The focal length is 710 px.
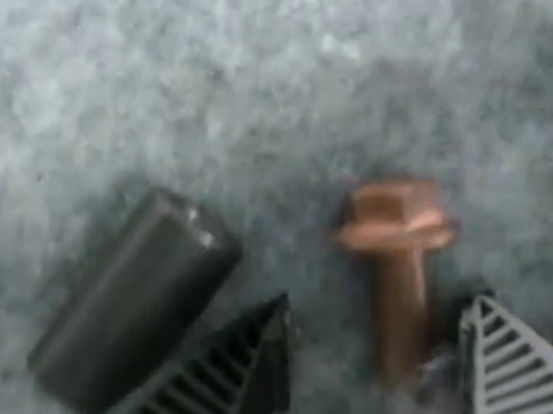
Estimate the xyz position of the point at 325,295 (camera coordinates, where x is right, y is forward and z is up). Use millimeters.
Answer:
(8, 117, -15)

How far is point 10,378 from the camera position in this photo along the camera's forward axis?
11.8cm

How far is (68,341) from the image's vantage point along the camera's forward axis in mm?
106

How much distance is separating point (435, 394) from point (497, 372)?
0.072 ft

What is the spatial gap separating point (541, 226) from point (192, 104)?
0.06m

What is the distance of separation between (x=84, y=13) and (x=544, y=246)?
84 millimetres

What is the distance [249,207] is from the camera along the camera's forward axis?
11.6 centimetres

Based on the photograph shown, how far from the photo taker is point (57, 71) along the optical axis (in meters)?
0.12

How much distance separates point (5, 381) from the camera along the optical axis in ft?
0.39

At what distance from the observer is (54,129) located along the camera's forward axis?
116 mm

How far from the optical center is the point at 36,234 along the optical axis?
11.7 cm

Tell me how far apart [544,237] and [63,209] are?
0.08 m

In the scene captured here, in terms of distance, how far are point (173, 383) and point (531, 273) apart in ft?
0.20

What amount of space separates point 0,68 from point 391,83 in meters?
0.06

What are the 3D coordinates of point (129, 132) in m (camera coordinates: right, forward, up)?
(-0.024, 0.116, 0.012)

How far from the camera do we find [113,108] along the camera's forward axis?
0.380 feet

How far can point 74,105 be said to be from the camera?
0.380 ft

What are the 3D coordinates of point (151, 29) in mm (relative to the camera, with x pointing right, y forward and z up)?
(-20, 115, 28)
